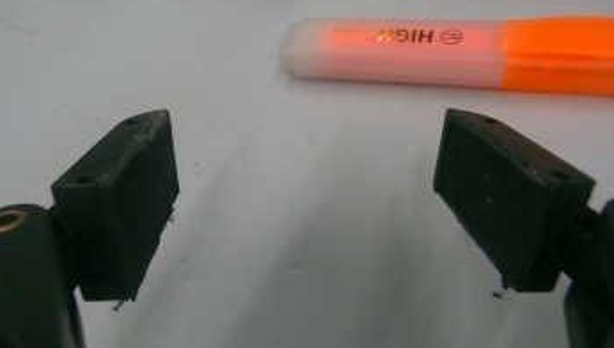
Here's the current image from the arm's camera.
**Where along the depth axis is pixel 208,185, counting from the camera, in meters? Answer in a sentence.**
The range from the camera to pixel 208,185 is 0.145 m.

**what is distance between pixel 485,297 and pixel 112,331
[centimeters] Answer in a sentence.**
From pixel 485,297 to pixel 112,331 it is 11.5 cm.

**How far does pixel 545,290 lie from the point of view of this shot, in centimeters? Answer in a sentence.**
From where the picture was taken, pixel 545,290 is about 8.0 cm away.

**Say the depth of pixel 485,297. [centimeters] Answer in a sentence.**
Relative to the camera, pixel 485,297 sits at a depth of 10.7 cm.

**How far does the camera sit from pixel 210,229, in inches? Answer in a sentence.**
From the viewpoint of this photo, pixel 210,229 is 5.3 in away.

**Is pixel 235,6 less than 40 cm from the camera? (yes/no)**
Yes

